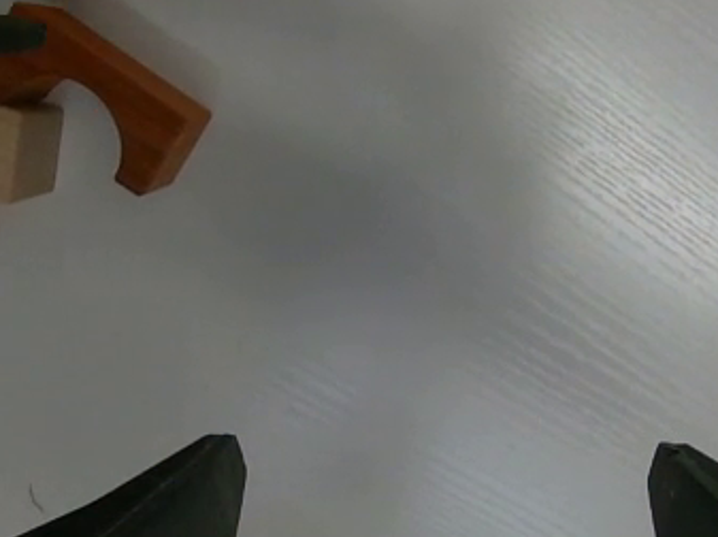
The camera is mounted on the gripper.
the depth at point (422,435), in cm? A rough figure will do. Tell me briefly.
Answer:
Along the camera's viewing axis, point (422,435) is 31 centimetres out.
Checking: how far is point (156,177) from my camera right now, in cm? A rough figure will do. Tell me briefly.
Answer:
The range from the camera to point (156,177) is 28 centimetres.
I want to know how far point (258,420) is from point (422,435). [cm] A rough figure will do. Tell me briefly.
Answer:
The distance from point (258,420) to point (422,435) is 6 centimetres.
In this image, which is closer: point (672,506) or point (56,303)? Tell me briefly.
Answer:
Depth-wise, of point (672,506) and point (56,303), the nearer is point (672,506).
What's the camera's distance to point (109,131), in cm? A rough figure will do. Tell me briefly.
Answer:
From where the picture was taken, point (109,131) is about 30 centimetres away.
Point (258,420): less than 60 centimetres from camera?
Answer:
Yes
